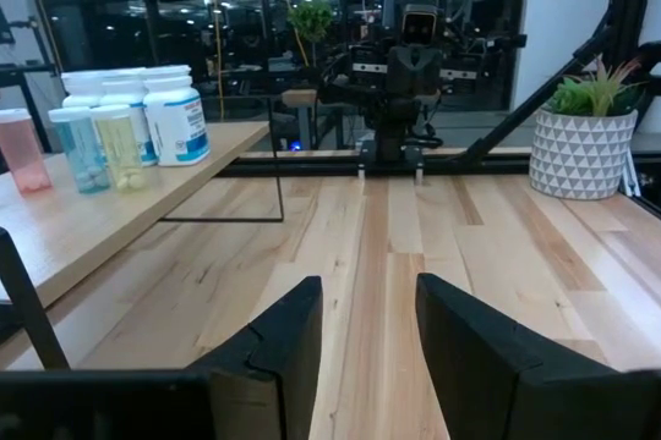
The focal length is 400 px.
### How big is the sideways gap from the hand to the labelled white bottle seen at (125, 92), and which way?
left 7.5 inches

### 10 inches forward along the gripper axis — would that still leave it short of the white cap seen at (0, 116)?
no

### how far forward along the gripper's pointing direction is the labelled white bottle seen at (125, 92) relative to the finger tips
10.4 inches

### What lateral offset do the fingertips have to make up to be aligned with the white cap seen at (0, 116)?
left 9.9 inches

